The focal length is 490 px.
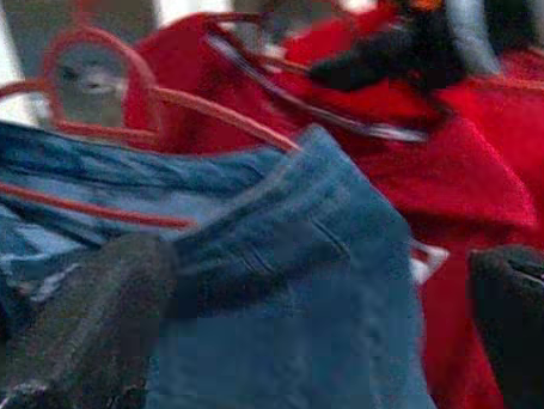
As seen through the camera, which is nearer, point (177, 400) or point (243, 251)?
point (243, 251)

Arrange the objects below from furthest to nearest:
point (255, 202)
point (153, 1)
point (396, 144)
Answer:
point (153, 1), point (396, 144), point (255, 202)

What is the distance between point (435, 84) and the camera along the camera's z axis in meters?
0.309

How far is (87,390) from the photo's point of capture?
64 millimetres

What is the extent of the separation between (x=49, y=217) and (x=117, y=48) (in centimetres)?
14.6

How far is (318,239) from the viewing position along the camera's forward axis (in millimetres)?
256

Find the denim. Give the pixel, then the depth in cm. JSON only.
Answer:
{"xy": [298, 295], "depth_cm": 29.2}

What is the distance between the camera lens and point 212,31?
0.365 metres

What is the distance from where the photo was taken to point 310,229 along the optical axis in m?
0.252

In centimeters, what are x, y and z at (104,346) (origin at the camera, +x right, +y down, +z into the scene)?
(-2.4, 2.0, 6.8)

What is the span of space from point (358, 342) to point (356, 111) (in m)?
0.169

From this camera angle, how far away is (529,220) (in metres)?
0.335

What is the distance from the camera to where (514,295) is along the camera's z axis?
8.2 cm

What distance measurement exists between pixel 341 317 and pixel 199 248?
0.099 metres

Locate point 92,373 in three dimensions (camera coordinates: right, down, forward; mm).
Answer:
(-24, 23, 65)

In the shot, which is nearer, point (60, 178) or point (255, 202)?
point (255, 202)

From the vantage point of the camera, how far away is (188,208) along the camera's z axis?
32.4 cm

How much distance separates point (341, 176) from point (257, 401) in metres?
0.204
